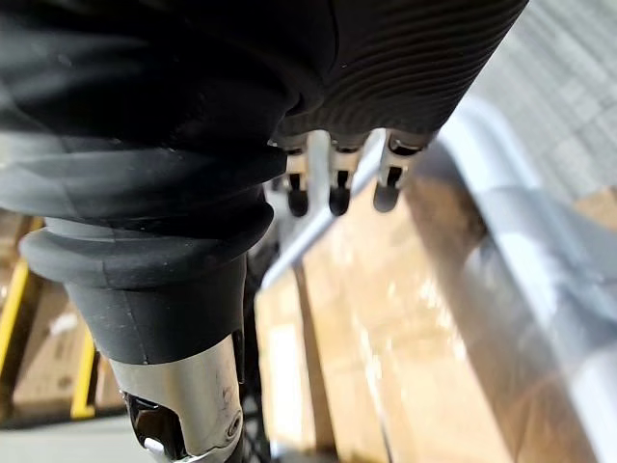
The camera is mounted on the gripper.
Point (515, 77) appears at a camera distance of sixty-two centimetres.
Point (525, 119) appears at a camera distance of sixty centimetres.
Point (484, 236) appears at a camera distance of twenty centimetres.
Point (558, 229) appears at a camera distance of twenty centimetres.
